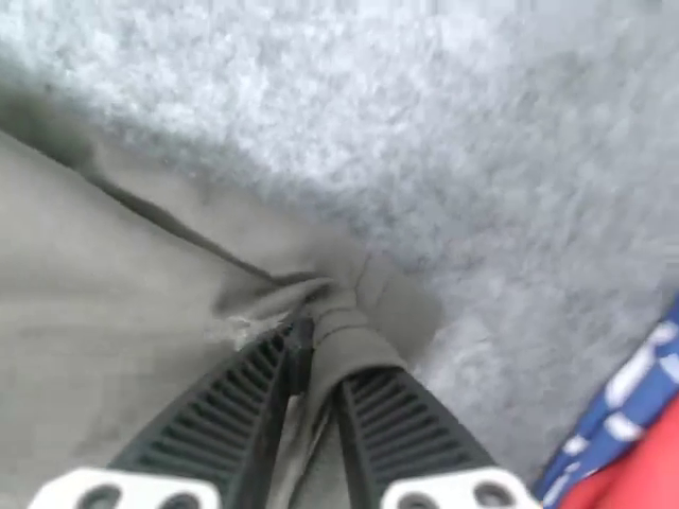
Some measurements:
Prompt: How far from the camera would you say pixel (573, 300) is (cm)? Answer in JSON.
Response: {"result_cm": 15.6}

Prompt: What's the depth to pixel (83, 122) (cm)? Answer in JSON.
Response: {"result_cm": 13.0}

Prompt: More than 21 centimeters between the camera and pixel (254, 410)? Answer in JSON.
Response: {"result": false}

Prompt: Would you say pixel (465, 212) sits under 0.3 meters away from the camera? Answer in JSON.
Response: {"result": true}

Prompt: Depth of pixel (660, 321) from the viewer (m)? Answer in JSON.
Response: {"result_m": 0.159}

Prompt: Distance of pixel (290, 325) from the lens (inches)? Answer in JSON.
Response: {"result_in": 5.0}

